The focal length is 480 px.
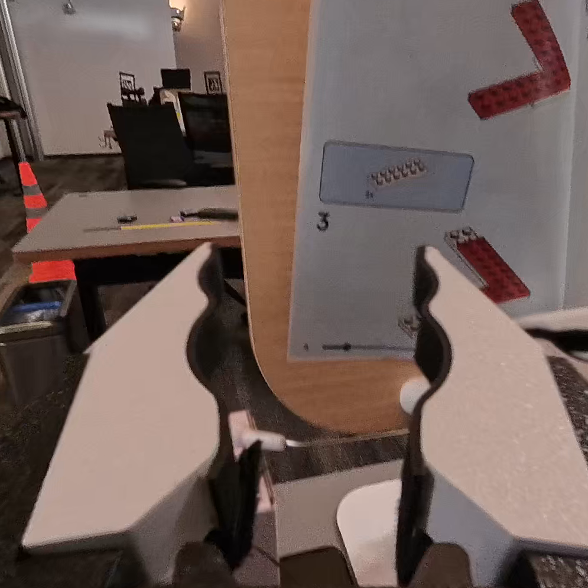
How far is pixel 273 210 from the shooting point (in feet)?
0.606

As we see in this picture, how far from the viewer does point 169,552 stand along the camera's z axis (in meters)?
0.068

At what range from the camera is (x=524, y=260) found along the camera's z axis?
196mm

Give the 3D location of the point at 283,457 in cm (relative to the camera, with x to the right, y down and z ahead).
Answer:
(-2.4, 52.2, 153.9)

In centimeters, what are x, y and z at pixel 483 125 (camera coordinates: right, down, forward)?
(7.4, -6.6, 18.1)

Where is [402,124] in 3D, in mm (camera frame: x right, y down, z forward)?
(41, -64, 176)

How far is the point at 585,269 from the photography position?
0.673 ft

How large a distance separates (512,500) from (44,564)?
0.062 m

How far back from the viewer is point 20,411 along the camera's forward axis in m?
1.778

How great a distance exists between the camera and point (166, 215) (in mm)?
1629

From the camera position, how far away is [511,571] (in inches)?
2.44

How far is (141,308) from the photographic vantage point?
0.106m

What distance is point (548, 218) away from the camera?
0.198m
